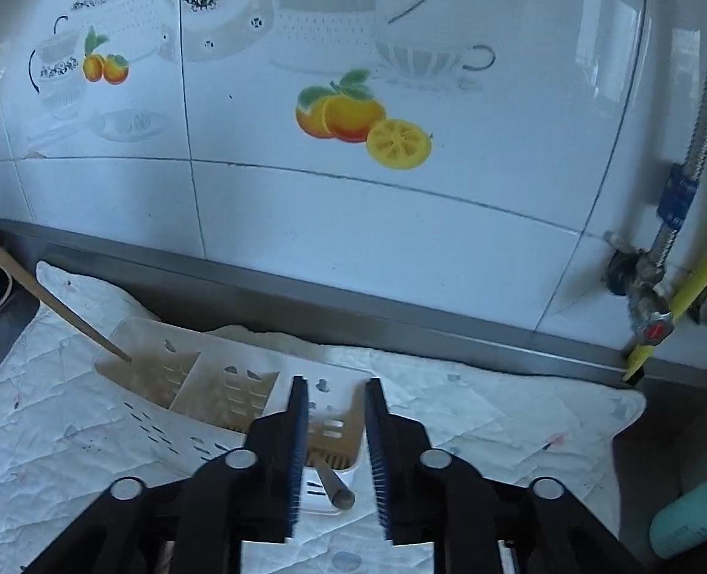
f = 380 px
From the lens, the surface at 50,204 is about 368 millimetres away.
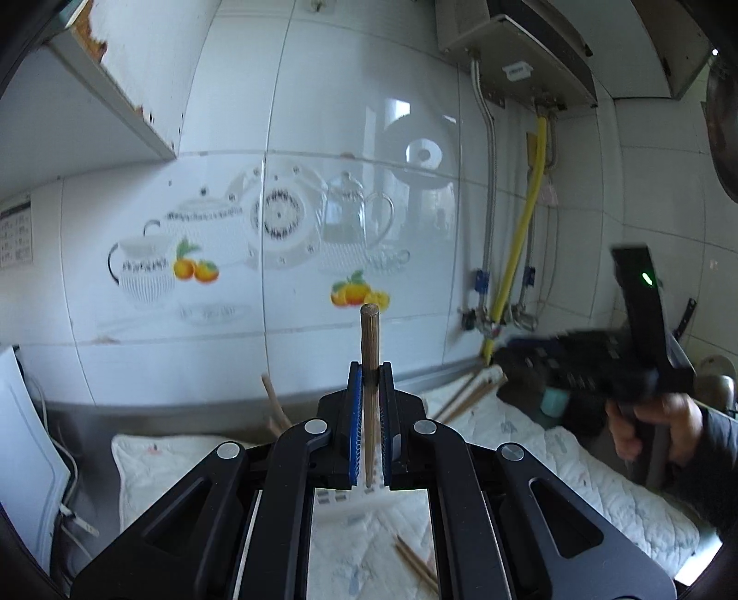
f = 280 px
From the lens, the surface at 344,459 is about 68 millimetres away.
